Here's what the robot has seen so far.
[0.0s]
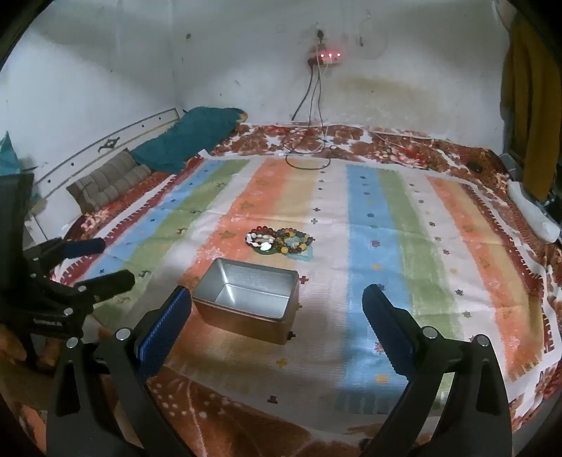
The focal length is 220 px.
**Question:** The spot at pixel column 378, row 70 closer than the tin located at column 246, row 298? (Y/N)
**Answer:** N

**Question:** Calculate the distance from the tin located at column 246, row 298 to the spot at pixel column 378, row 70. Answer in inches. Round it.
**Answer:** 45 inches

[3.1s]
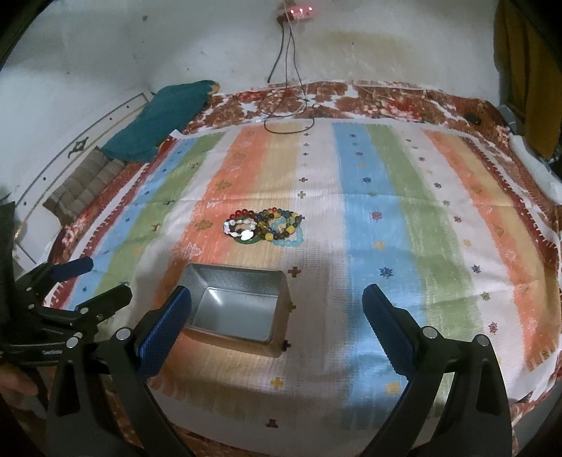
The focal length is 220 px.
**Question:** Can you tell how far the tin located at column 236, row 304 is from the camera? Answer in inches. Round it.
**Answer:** 12 inches

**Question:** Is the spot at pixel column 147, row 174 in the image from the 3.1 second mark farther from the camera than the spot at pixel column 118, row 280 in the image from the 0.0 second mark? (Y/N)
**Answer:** Y

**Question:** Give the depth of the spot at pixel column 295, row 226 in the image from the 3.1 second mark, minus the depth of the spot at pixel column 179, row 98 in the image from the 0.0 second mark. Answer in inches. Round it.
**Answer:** -30 inches

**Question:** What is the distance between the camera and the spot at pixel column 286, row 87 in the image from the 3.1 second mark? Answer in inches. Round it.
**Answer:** 35 inches

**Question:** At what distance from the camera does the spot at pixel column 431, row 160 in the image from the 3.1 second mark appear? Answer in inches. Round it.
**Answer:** 18 inches

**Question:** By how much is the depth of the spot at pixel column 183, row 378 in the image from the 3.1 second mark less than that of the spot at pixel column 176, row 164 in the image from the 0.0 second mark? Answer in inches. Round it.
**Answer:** 24 inches

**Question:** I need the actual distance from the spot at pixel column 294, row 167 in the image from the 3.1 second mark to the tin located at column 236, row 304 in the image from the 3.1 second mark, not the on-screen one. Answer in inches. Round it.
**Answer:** 14 inches

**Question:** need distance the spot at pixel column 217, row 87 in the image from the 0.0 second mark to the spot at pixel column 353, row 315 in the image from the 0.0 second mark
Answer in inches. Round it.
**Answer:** 53 inches

